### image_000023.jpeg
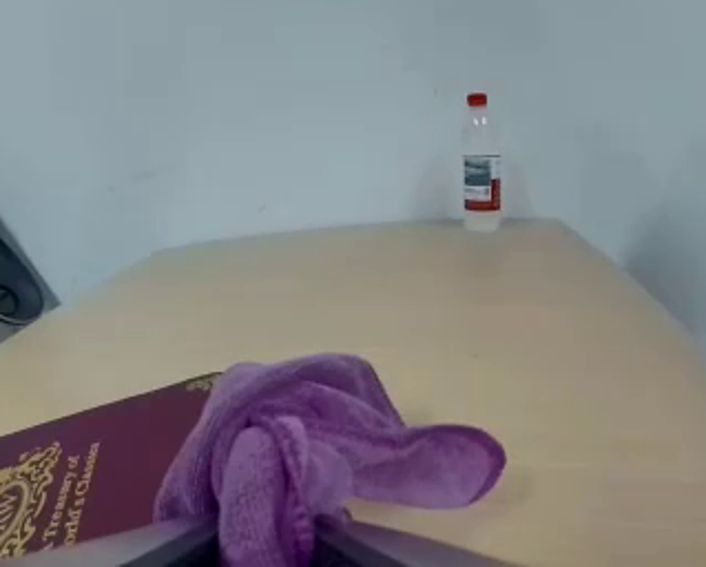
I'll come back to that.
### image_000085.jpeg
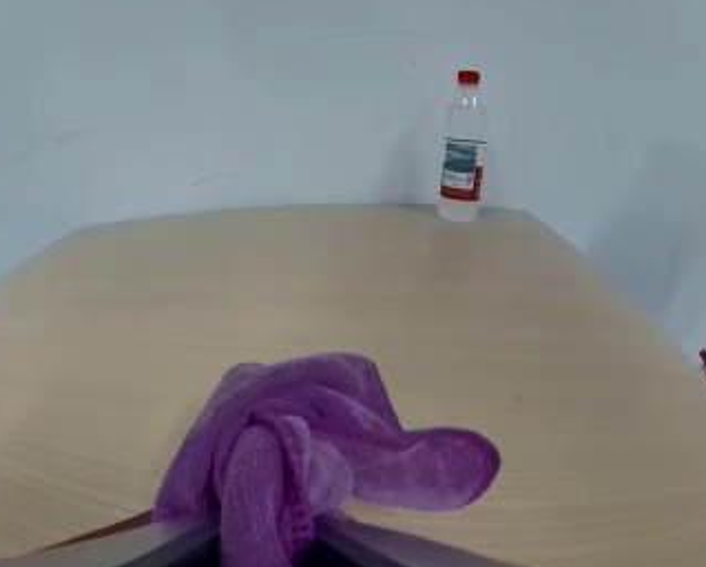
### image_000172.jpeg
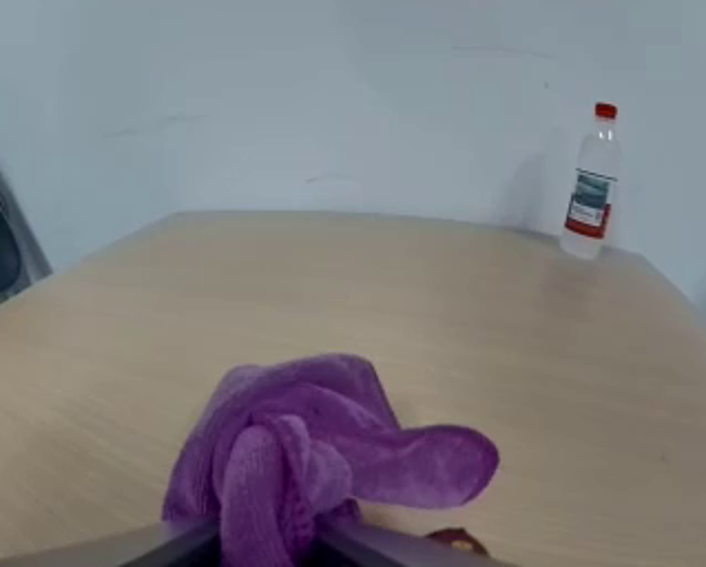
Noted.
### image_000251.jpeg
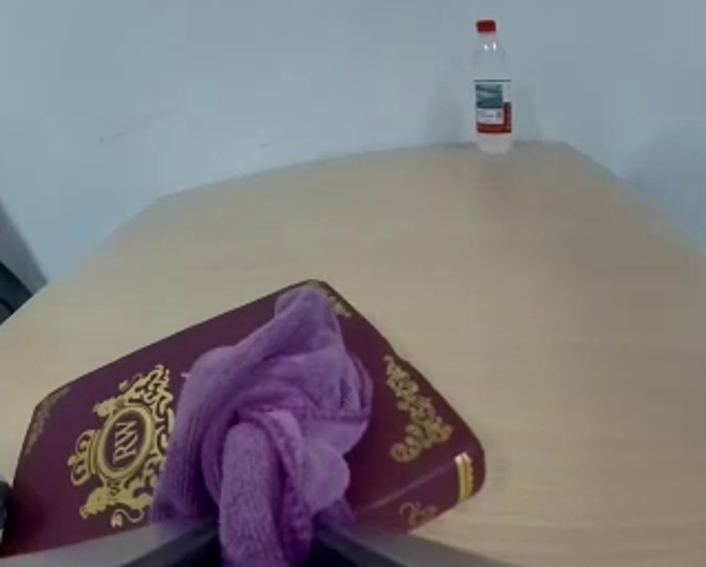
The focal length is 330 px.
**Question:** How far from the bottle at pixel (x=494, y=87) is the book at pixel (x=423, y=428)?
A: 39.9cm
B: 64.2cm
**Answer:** B

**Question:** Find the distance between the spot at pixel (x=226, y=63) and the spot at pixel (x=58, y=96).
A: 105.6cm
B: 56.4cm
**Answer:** B

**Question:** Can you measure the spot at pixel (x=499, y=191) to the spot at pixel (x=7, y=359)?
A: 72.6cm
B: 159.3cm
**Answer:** A

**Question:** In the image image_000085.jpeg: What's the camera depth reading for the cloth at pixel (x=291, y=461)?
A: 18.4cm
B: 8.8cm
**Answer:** B

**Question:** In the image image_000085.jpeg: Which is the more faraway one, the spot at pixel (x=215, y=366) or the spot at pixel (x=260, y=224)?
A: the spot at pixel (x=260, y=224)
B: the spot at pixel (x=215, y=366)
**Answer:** A

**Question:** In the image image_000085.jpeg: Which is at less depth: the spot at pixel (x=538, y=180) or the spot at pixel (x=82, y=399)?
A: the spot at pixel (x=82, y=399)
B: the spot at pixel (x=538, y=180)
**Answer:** A

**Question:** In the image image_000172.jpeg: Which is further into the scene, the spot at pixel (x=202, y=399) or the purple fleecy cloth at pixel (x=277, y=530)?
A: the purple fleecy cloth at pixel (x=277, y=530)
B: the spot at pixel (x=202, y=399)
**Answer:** B

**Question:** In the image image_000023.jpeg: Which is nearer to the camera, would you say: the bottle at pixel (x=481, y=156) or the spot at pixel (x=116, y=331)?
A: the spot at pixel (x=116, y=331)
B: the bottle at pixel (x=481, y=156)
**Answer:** A

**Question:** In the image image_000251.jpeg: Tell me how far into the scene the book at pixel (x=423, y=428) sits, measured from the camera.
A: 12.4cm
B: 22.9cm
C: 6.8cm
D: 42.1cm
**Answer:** A

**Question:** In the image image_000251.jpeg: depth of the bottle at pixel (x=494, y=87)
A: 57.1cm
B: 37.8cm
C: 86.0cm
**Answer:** A

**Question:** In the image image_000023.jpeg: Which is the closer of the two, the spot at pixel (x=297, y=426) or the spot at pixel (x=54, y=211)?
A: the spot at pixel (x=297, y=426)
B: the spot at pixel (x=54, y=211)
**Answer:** A

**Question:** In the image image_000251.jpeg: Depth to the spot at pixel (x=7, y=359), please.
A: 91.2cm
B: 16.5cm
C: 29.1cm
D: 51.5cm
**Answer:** C

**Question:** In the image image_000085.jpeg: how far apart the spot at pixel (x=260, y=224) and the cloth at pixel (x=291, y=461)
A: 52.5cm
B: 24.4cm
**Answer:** A

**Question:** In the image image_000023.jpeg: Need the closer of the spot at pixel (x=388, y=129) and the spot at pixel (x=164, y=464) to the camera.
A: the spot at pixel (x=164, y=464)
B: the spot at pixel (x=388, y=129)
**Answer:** A

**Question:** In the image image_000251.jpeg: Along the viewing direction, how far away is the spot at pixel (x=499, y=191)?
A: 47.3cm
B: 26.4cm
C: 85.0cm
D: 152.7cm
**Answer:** A

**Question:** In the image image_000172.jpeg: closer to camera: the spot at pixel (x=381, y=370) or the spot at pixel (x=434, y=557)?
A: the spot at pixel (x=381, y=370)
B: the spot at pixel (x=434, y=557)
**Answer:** B

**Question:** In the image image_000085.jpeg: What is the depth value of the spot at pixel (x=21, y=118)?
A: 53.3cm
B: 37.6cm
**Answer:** A

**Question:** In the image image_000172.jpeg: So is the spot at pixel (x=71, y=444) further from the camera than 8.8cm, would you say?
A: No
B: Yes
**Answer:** B

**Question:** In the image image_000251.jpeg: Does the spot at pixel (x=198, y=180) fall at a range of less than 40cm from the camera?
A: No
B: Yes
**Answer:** A

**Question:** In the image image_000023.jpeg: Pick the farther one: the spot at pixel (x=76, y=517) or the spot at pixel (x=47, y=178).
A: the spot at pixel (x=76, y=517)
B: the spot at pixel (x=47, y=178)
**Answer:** B

